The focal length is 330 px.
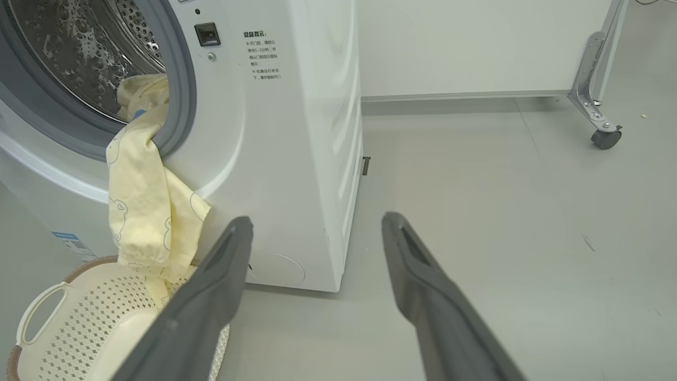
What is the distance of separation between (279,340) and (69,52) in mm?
601

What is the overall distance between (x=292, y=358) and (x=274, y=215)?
0.252 m

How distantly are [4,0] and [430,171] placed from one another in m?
0.846

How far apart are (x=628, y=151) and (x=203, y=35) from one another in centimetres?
99.8

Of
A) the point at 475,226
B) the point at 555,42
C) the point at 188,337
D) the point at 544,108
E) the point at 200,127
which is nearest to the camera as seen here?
the point at 188,337

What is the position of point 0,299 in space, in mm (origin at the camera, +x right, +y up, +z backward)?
(-748, -243, -662)

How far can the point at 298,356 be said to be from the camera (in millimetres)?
541

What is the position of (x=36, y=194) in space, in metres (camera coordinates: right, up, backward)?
(-0.535, -0.009, -0.537)

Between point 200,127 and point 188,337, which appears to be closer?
point 188,337

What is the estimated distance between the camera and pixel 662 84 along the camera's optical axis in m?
1.030

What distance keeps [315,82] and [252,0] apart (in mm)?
109

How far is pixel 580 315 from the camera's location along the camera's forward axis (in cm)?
55.4

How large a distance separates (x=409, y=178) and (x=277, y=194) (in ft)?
1.555

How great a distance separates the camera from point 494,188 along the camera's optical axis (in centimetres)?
78.2

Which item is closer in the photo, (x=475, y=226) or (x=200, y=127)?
(x=200, y=127)

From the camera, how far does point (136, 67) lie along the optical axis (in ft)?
1.964

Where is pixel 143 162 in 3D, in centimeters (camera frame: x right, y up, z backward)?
(-26.9, 3.9, -43.5)

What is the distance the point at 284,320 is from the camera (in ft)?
1.926

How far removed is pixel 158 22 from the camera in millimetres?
311

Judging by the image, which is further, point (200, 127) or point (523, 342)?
point (523, 342)

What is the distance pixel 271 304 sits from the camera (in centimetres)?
61.3

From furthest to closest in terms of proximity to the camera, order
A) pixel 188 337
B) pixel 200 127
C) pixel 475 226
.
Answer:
pixel 475 226, pixel 200 127, pixel 188 337

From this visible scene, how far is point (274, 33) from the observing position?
0.952 feet
